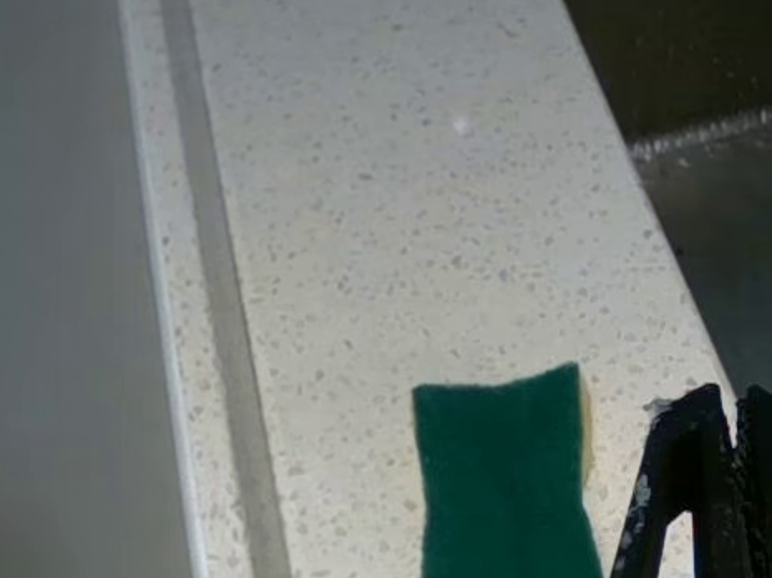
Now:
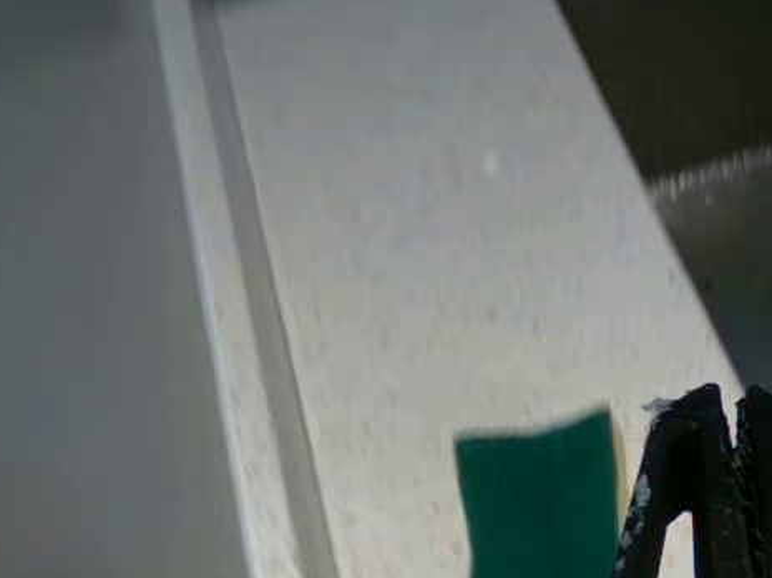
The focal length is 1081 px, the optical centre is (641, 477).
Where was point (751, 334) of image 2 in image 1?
[725, 303]
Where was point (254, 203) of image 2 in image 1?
[209, 133]
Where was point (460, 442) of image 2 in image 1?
[419, 394]
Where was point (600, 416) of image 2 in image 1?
[567, 374]
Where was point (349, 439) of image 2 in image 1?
[301, 386]
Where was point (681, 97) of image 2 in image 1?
[661, 56]
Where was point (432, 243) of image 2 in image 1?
[397, 185]
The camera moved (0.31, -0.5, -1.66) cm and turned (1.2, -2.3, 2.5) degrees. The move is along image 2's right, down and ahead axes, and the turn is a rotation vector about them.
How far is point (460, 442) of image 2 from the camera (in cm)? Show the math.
In image 1: (419, 394)
Lens distortion: small
With the camera's turn undone = (419, 394) rotated by (-1.2, 2.3, -2.5) degrees = (461, 426)
Shift in y = 426 - 442 = -16 px
Pixels from centre = 426 - 477 = -51 px
Depth = (focal length * move down - pixels from centre * move ahead) / shift = (1081 * (-0.5) - (-51) * (-1.66)) / (-16) = (-540.5 - 84.66) / (-16) = -625.16 / (-16) = 39.1 cm
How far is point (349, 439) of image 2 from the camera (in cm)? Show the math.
In image 1: (301, 386)
Lens distortion: small
With the camera's turn undone = (301, 386) rotated by (-1.2, 2.3, -2.5) degrees = (345, 423)
Shift in y = 423 - 439 = -16 px
Pixels from centre = 423 - 477 = -54 px
Depth = (focal length * move down - pixels from centre * move ahead) / shift = (1081 * (-0.5) - (-54) * (-1.66)) / (-16) = (-540.5 - 89.64) / (-16) = -630.14 / (-16) = 39.4 cm
